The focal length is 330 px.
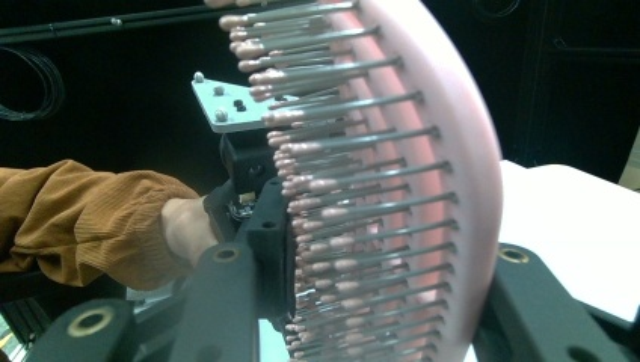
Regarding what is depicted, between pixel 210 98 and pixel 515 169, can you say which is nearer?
pixel 210 98

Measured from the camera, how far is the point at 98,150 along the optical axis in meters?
1.09

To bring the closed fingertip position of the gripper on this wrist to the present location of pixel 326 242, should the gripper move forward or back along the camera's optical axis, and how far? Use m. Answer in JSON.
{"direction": "back", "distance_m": 0.042}

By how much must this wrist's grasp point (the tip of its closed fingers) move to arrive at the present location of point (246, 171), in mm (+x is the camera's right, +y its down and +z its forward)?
(-46, -11, 57)

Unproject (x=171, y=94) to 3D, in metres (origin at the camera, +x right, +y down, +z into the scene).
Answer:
(-0.498, -0.289, 1.098)

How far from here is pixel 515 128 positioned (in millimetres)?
1394

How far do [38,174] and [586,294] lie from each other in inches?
20.11

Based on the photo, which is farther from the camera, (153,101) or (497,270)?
(153,101)

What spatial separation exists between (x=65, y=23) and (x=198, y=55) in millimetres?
369

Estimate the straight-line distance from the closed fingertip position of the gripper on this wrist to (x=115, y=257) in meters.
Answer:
0.23

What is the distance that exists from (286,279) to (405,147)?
45 mm

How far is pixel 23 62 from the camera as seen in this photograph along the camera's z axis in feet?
3.12

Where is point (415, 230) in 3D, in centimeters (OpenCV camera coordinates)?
(1.9, 1.0, 6.3)

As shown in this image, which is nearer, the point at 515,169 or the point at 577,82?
the point at 515,169

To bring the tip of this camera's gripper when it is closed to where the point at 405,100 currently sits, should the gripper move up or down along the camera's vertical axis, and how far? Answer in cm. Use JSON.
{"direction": "up", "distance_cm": 2.1}

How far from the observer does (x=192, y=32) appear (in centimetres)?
105.6

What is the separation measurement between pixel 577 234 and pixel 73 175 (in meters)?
0.52

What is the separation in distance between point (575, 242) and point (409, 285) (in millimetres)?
373

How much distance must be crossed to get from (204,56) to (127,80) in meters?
0.25

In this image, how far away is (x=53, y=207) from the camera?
0.964ft

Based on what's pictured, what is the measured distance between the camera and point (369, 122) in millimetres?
69

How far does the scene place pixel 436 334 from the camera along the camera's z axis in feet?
0.23

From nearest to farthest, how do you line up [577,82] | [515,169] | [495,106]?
[515,169], [577,82], [495,106]

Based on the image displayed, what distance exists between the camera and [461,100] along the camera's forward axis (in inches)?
2.14

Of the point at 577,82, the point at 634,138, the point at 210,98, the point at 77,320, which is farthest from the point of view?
the point at 577,82

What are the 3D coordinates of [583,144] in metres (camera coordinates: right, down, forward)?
(0.944, -0.130, 1.164)

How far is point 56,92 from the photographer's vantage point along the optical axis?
1001mm
